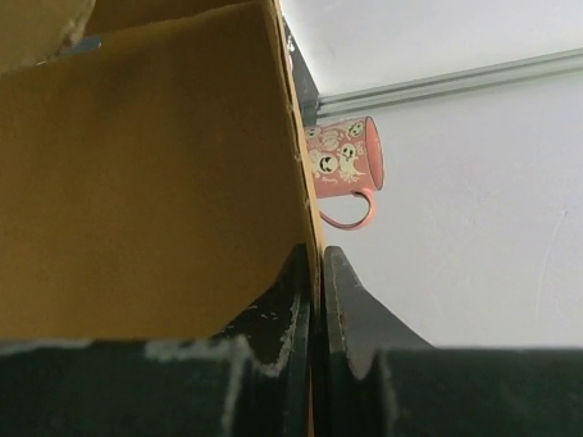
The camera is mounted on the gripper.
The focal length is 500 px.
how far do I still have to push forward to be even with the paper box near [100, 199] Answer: Approx. 2.7 cm
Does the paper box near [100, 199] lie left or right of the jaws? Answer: Left
